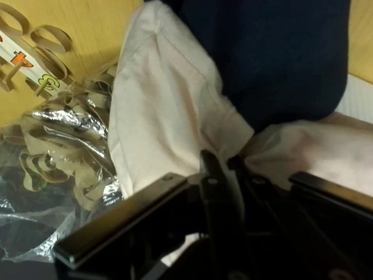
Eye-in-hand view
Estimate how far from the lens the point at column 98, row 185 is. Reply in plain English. About 27.5 cm from the camera.
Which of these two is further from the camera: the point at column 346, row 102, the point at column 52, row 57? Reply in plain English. It would be the point at column 52, row 57.
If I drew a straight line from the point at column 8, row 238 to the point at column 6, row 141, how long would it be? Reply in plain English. It comes to 10.2 cm.
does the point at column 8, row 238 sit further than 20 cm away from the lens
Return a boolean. True
